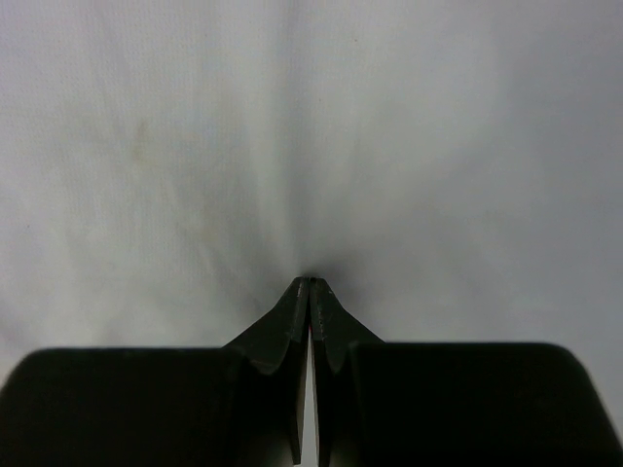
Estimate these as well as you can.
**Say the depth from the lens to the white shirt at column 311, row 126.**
About 12.8 cm

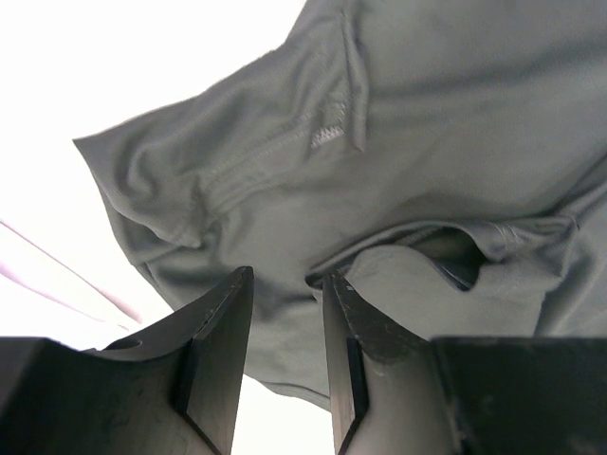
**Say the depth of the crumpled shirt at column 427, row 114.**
About 18.8 cm

